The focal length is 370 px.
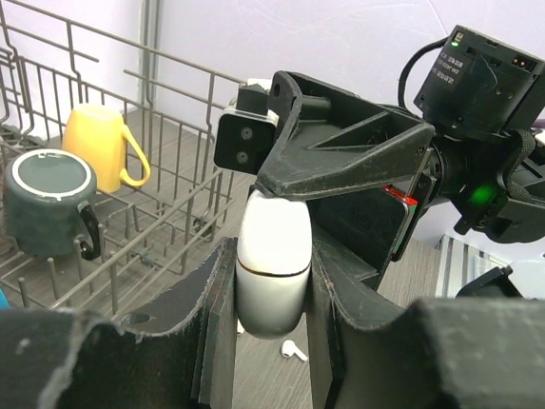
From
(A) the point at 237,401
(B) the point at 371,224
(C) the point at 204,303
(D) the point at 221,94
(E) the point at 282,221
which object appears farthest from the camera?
(D) the point at 221,94

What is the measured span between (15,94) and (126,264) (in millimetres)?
369

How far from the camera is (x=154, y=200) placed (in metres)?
0.59

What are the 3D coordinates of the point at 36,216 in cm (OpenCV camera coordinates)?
(-23.4, 1.2, 37.3)

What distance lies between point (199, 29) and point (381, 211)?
710mm

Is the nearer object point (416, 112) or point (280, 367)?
point (280, 367)

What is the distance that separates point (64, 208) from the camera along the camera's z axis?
1.235 ft

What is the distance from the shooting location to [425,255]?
2.143 feet

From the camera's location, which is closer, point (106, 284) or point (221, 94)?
point (106, 284)

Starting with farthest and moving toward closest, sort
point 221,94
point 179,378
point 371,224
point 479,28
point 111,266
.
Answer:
1. point 221,94
2. point 479,28
3. point 111,266
4. point 371,224
5. point 179,378

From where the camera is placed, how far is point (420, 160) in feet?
0.52

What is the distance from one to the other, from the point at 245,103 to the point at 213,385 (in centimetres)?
21.3

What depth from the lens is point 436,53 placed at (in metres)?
0.59

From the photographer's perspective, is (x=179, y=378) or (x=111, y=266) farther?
(x=111, y=266)

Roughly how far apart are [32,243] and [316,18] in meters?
0.56

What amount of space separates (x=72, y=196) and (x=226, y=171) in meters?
0.37

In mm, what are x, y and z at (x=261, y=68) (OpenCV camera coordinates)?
(-22, -267, 734)

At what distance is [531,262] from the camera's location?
380 mm

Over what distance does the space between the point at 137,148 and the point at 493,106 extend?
434 mm

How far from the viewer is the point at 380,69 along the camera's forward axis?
63.9cm

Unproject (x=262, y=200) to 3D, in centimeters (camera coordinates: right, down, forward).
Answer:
(-0.3, -0.1, 11.7)

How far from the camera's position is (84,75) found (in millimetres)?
720

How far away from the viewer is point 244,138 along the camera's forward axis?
0.850 ft
